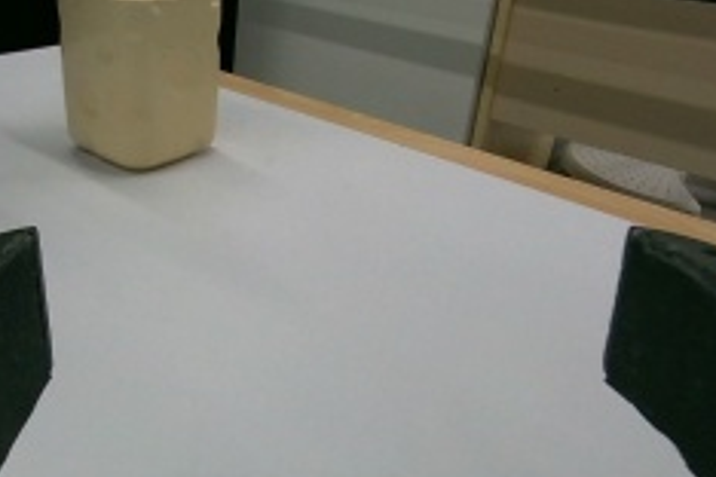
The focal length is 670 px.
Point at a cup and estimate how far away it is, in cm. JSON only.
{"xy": [139, 16], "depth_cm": 37.6}
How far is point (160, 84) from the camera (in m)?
0.40
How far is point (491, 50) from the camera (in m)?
1.50
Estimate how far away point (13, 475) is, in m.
0.21
